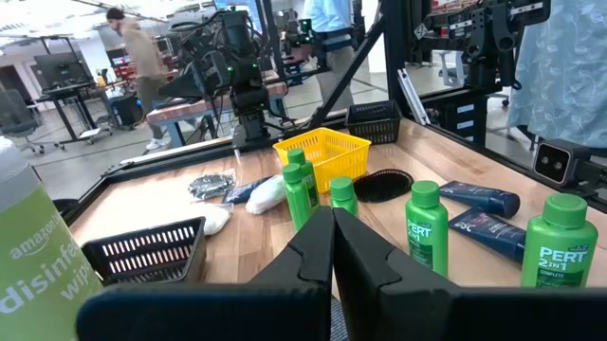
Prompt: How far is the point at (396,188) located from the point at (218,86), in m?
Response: 0.364 meters

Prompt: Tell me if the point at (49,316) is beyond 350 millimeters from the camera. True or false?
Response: false

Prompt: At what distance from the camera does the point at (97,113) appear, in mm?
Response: 4006 millimeters

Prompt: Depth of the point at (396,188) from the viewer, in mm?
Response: 482 millimeters

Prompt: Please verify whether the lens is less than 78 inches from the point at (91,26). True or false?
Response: false

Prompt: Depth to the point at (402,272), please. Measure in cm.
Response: 6.3 centimeters

